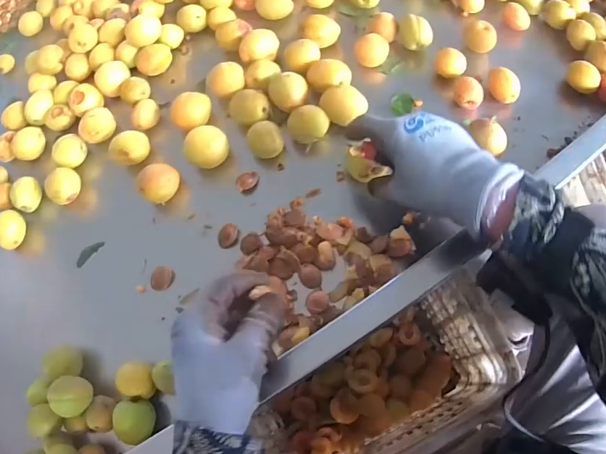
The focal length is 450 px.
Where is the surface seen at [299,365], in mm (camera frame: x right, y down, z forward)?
(-2, 118, 369)

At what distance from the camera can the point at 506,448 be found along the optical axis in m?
0.360

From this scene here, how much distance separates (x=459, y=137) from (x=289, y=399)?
49.3 centimetres

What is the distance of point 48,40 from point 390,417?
87.9 centimetres

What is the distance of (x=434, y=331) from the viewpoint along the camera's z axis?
774 mm

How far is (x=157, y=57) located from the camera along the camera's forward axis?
530 mm

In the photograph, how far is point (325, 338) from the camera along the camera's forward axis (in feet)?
1.215

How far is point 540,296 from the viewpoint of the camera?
315 mm

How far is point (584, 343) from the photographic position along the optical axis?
28.2 centimetres

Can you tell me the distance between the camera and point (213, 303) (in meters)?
0.303

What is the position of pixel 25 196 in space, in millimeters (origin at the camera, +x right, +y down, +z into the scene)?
(-339, -50, 475)

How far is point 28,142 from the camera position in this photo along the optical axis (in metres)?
0.515

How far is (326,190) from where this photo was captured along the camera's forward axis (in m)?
0.499

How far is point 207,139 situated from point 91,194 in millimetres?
178

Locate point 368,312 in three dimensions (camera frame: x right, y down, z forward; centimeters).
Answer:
(5.7, 7.2, 37.6)
